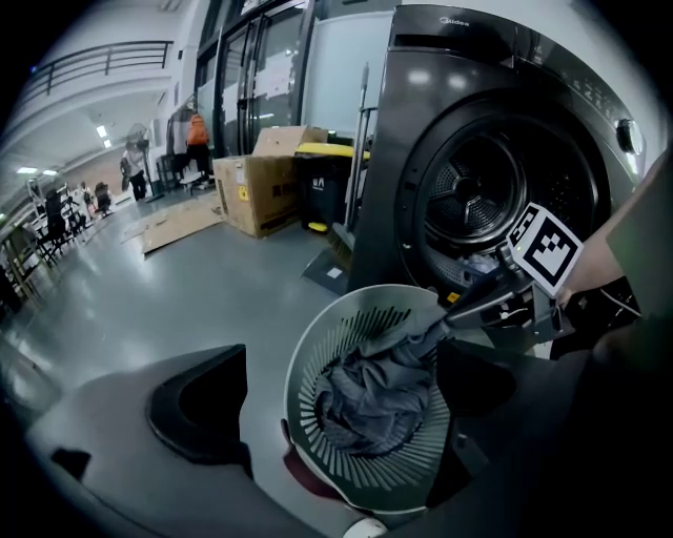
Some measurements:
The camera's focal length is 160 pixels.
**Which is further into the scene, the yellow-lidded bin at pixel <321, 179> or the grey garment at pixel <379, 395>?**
the yellow-lidded bin

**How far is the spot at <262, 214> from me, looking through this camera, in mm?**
approximately 890 mm

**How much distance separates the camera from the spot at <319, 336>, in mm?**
approximately 255 mm

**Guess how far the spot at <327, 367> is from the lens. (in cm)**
approximately 36.6 cm

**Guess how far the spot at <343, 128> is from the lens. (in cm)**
approximately 116.3 cm

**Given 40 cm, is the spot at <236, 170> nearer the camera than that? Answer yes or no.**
no

